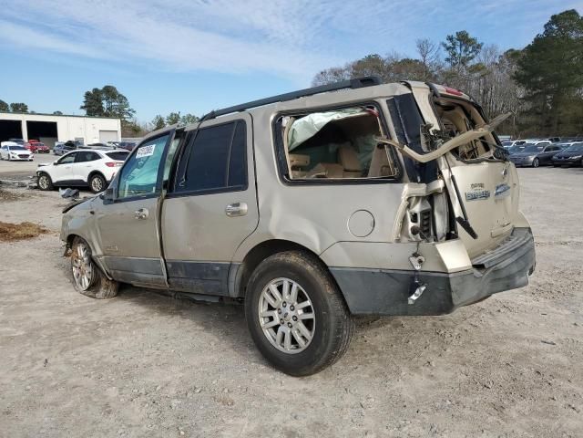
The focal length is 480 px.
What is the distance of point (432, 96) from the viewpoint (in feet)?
11.1

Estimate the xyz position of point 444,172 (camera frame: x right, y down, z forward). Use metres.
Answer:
(0.97, -0.29, 3.04)

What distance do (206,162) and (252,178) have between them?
0.64 m

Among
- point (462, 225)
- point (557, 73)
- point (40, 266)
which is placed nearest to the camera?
point (462, 225)

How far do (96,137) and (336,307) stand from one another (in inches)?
3284

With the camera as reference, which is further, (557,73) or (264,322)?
(557,73)

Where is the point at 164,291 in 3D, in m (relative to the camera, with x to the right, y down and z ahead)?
(-1.39, 0.79, 5.24)

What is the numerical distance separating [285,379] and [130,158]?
9.58ft

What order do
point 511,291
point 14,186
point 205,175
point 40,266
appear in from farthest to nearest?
point 14,186 > point 40,266 > point 511,291 > point 205,175

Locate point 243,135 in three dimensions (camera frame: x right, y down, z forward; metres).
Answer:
(-0.39, -0.67, 3.84)

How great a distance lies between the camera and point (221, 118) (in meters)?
4.10

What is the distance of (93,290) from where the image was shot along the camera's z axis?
5.59m

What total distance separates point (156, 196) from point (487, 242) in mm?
2896

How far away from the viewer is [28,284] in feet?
20.2

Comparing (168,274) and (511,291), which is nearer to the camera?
(168,274)

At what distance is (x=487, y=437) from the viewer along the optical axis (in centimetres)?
270

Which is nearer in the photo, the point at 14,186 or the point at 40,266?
the point at 40,266

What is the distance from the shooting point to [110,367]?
146 inches

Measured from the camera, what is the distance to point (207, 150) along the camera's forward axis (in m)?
4.16

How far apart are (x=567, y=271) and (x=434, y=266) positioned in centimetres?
413

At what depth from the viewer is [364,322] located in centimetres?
436

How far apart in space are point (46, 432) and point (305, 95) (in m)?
2.91

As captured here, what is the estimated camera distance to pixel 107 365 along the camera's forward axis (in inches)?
148
